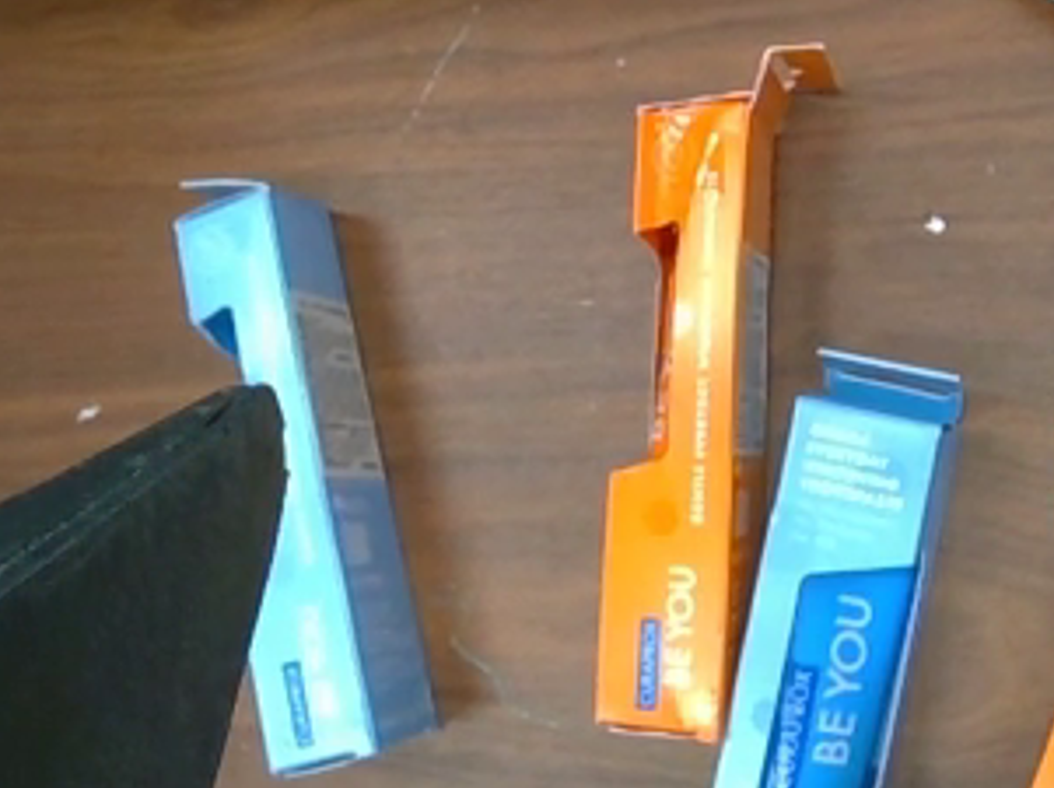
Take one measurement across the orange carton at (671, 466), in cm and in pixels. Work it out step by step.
Actual size ≈ 16.0 cm
Endpoints: (625, 731), (736, 93)
Size in the image = √((736 − 625)² + (731 − 93)²) = 648 px
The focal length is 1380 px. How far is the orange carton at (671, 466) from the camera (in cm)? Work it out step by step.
Distance = focal length × actual size ÷ size in the image = 1380 × 16.0 ÷ 648 = 34.1 cm
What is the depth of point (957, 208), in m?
0.369
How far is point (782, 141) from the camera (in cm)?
38.6
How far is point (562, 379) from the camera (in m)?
0.395
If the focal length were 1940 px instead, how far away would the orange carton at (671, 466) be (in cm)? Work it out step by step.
Distance = focal length × actual size ÷ size in the image = 1940 × 16.0 ÷ 648 = 47.9 cm
